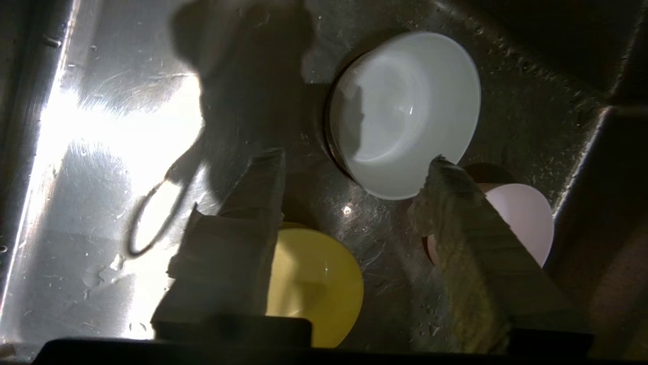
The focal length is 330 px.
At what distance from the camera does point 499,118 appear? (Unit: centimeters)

31.6

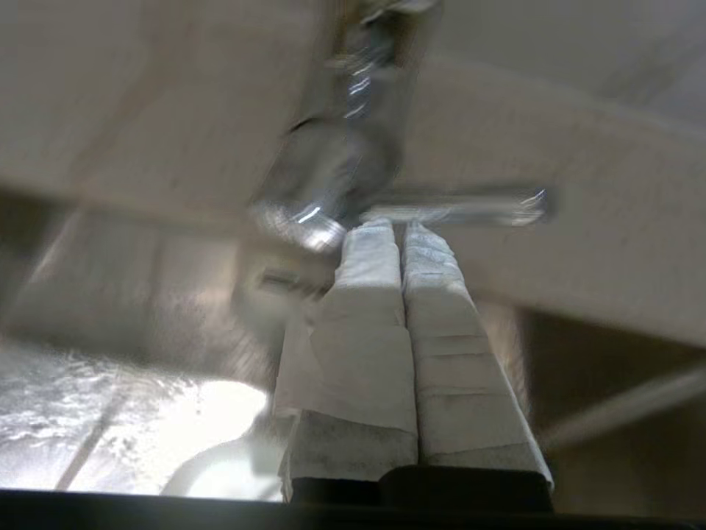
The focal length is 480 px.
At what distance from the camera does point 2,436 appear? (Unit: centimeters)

34.9

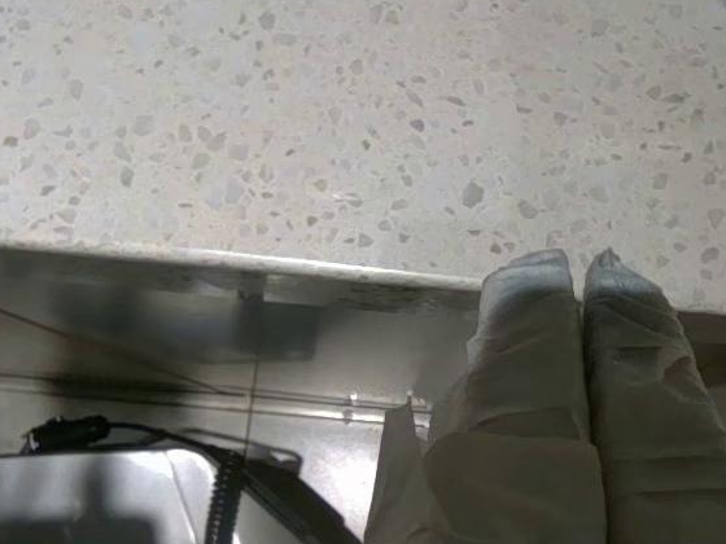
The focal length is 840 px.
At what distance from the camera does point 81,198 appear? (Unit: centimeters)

21.3

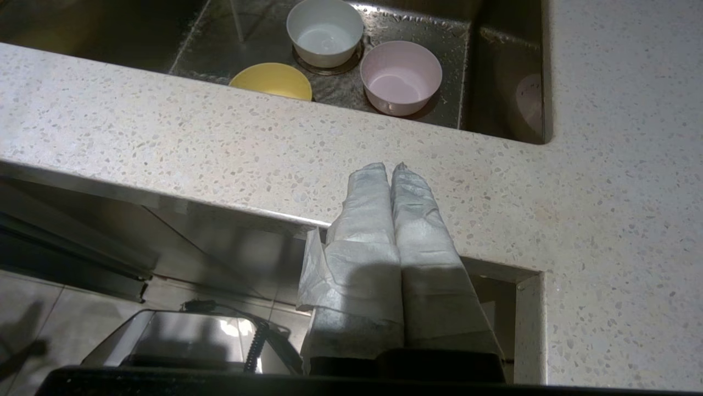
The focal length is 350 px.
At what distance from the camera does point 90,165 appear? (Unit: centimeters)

25.2

